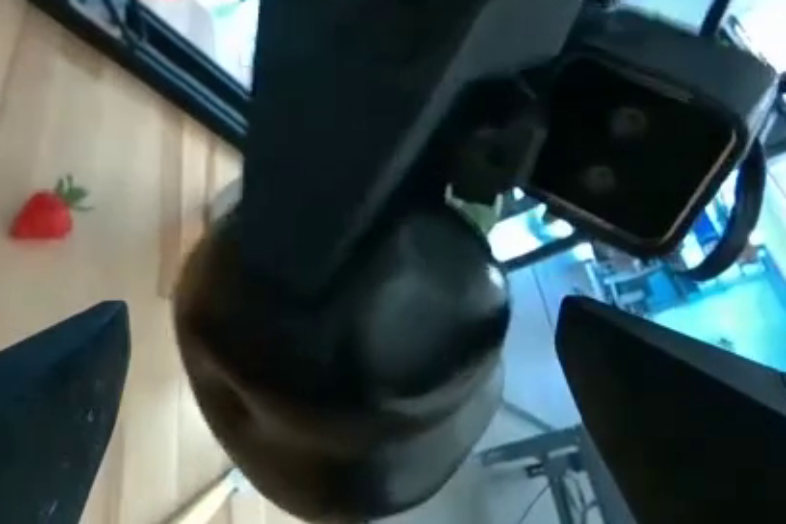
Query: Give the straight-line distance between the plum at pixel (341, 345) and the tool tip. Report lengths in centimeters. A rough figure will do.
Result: Roughly 2 cm.
